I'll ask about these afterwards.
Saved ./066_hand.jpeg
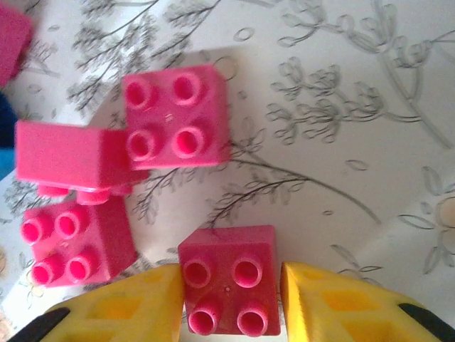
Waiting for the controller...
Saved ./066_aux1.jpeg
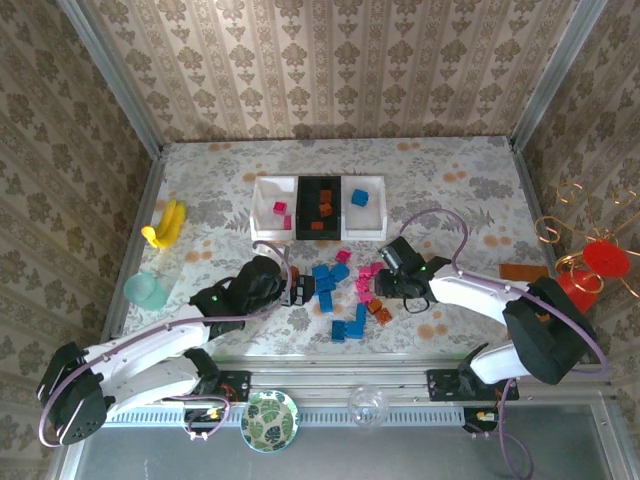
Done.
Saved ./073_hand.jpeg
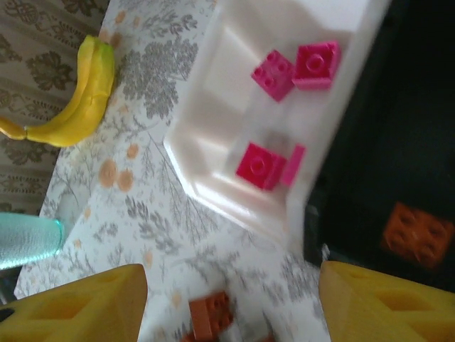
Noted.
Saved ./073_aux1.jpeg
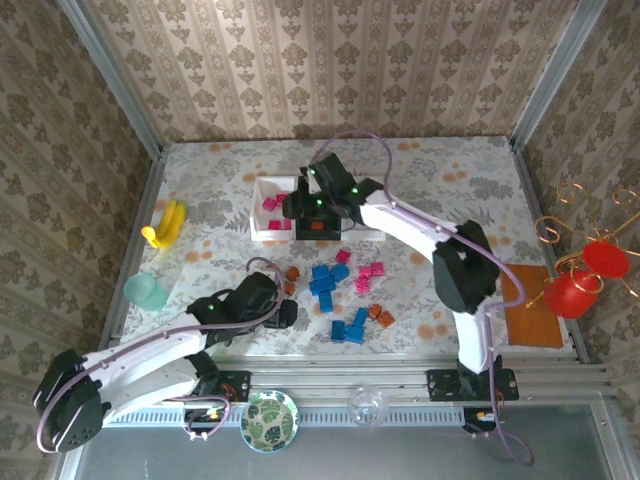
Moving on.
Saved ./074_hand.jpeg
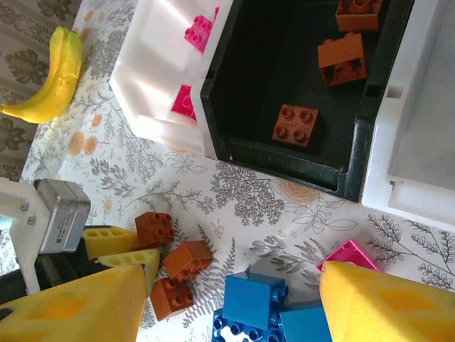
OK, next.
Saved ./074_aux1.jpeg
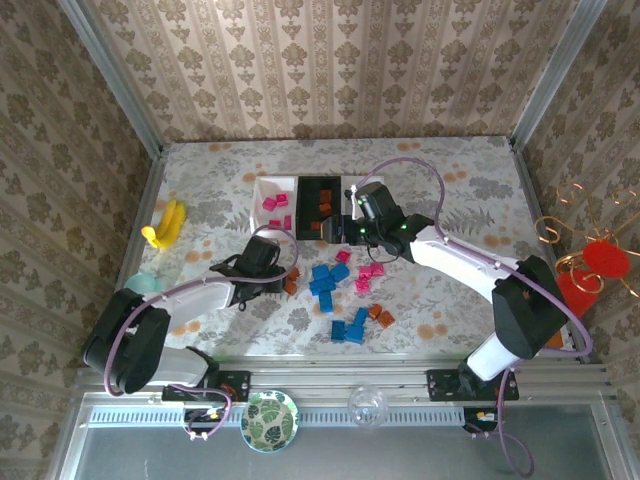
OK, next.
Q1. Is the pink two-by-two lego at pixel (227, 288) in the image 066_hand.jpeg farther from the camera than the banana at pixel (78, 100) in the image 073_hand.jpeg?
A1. no

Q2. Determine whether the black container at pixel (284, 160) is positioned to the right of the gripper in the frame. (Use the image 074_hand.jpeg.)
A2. yes

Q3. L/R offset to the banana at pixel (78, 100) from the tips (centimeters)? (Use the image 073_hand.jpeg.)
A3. left by 21

